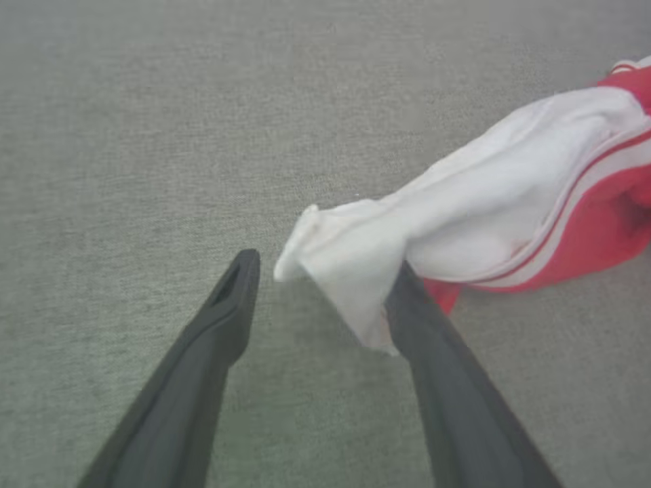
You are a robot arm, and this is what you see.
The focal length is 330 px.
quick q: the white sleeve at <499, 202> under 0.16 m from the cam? Yes
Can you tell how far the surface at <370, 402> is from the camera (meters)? 0.128 m
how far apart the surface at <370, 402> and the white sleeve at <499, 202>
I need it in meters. 0.086 m
